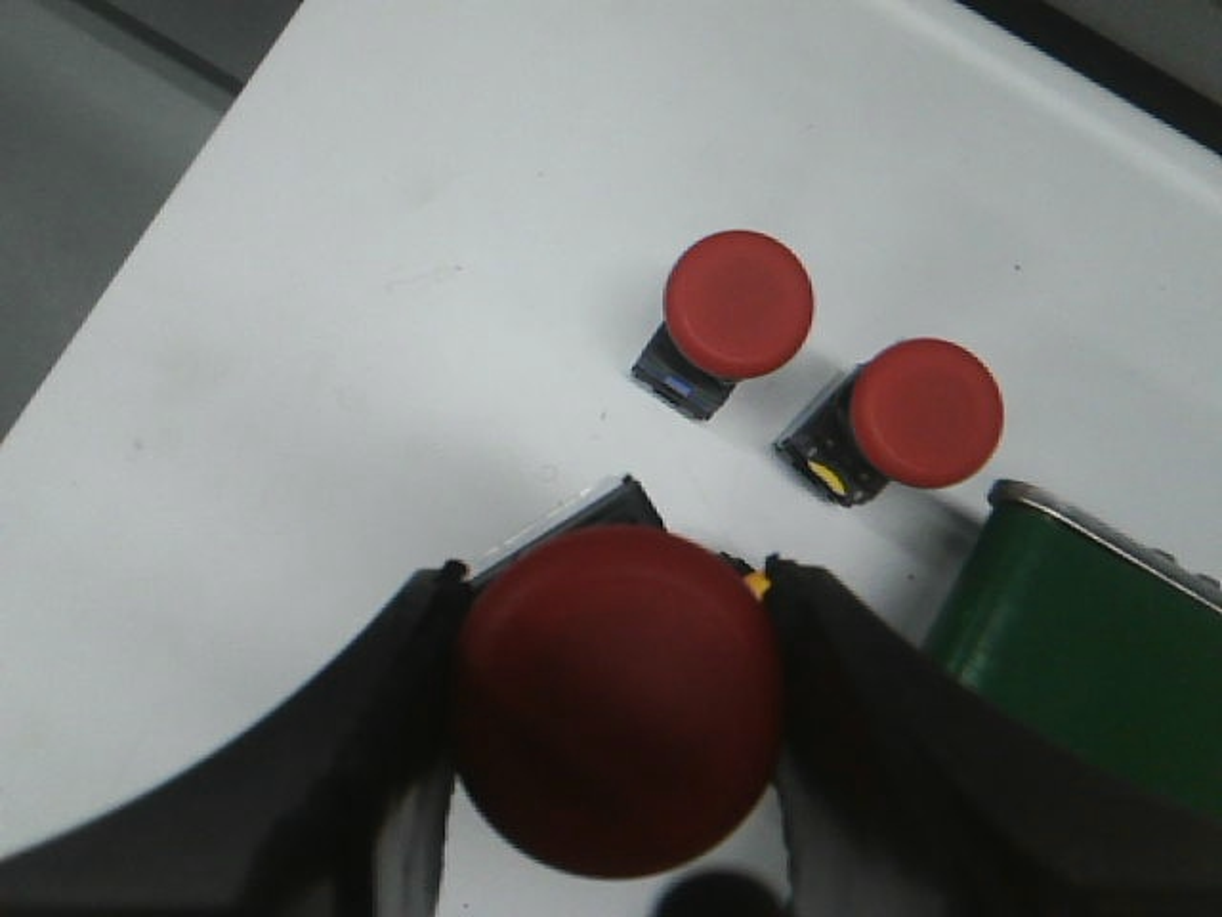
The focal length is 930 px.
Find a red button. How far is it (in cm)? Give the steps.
Position in the image: (739, 295)
Edges: (686, 252), (790, 356)
Apparent size = sqrt((790 - 686)^2 + (356 - 252)^2) = 147 px
Real size: about 3.7 cm
Depth = focal length * real size / apparent size = 930 * 3.7 / 147 = 23.4 cm
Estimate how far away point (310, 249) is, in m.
0.301
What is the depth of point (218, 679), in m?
0.284
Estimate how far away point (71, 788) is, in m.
0.277
